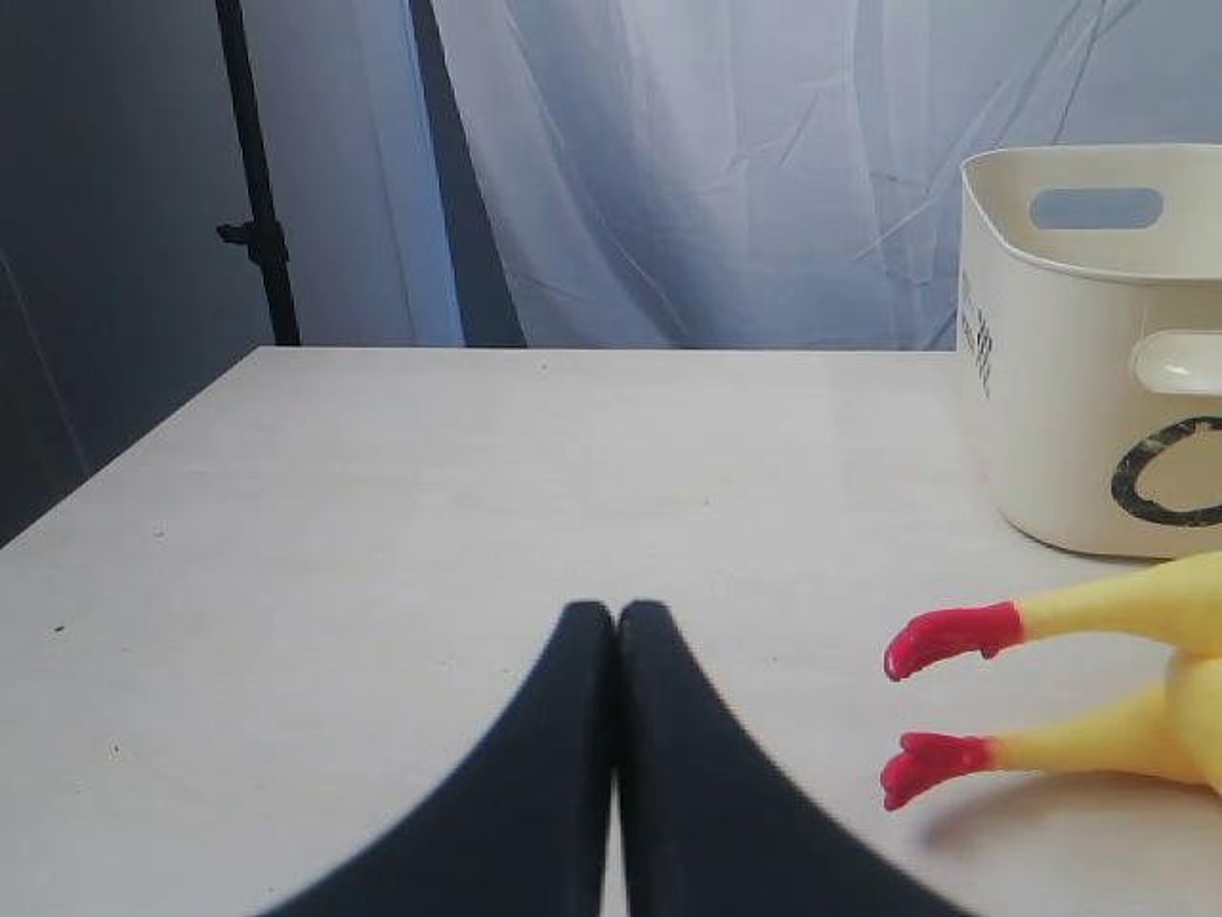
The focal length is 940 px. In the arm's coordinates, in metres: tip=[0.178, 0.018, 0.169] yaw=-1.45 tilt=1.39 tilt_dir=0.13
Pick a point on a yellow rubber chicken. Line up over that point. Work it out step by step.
Yellow rubber chicken: at (1159, 730)
Spot straight below the gripper: below the image
Offset right in the image ≈ 0.175 m
Offset up in the image ≈ 0.132 m
Image right, in the arm's axes = (cos(yaw), sin(yaw)) = (cos(-1.45), sin(-1.45)) = (0.121, -0.993)
Image up, in the arm's axes = (-sin(yaw), cos(yaw)) = (0.993, 0.121)
Move = offset right × image right + offset up × image up = 0.175 × (0.121, -0.993) + 0.132 × (0.993, 0.121) = (0.152, -0.158) m
Goal = tip + move = (0.178, 0.018) + (0.152, -0.158) = (0.330, -0.140) m
Length of the move = √(0.152² + (-0.158)²) = 0.219 m
Lined up to begin with (within 0.02 m)? 0.219 ≥ 0.02, so no
